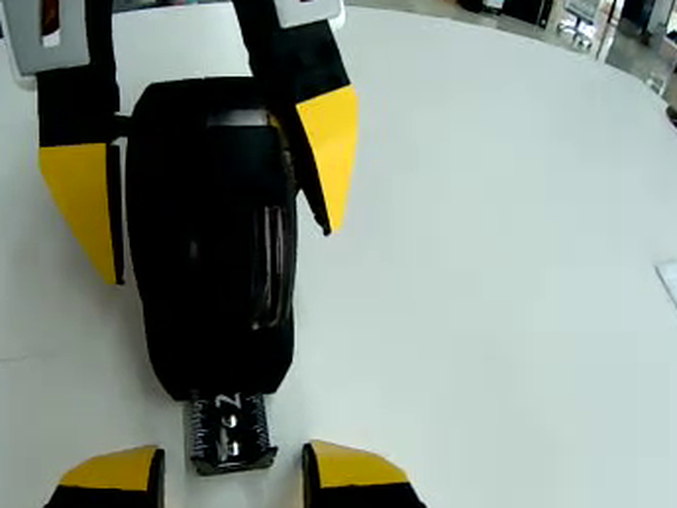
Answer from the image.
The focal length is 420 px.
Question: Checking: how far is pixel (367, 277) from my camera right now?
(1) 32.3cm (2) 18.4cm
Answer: (2) 18.4cm

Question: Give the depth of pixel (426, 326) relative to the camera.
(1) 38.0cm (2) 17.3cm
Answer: (2) 17.3cm

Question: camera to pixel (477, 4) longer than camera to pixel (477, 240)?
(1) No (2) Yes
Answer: (2) Yes

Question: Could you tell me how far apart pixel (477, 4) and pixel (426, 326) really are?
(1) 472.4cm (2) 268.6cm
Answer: (1) 472.4cm

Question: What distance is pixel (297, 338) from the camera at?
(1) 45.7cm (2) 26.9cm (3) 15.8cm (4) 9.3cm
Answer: (3) 15.8cm

